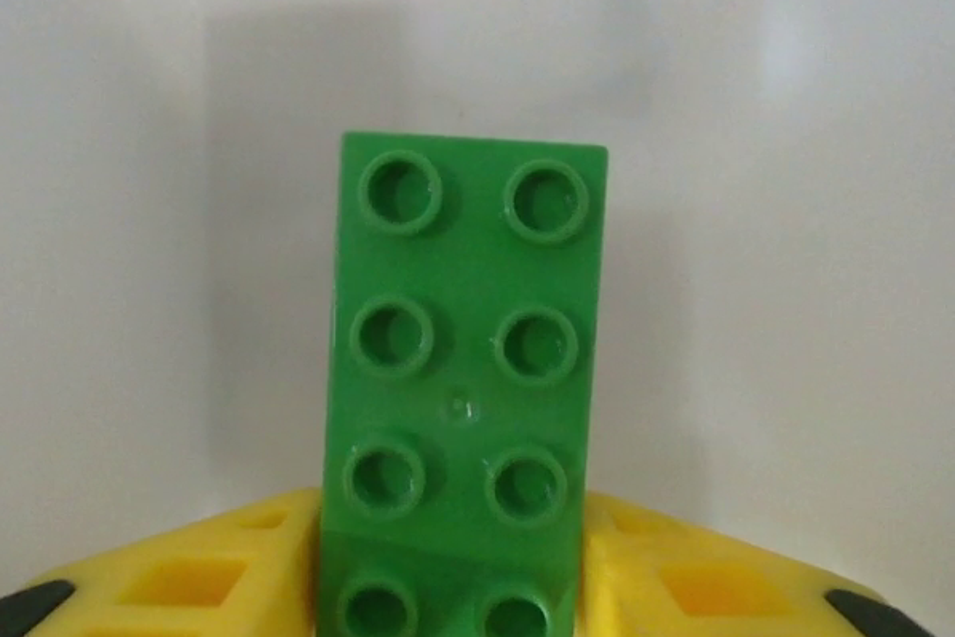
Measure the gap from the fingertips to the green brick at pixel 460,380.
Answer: about 2.9 centimeters
